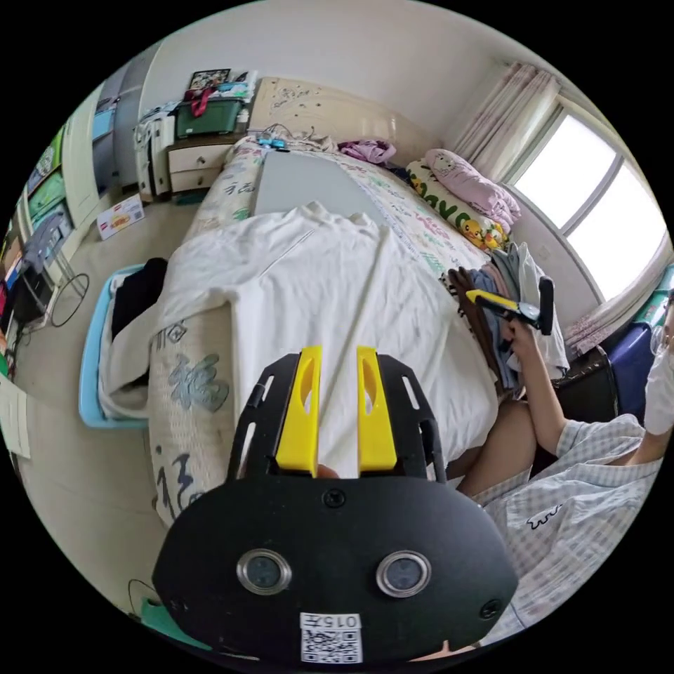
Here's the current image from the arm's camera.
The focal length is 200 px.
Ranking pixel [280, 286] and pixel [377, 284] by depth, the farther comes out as pixel [377, 284].
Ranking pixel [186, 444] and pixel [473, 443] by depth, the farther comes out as pixel [473, 443].
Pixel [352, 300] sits 14.1 inches from the camera.
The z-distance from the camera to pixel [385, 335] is 13.5 inches.
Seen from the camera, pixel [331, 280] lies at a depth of 14.4 inches.
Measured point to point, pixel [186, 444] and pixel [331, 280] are 13.9 inches apart.
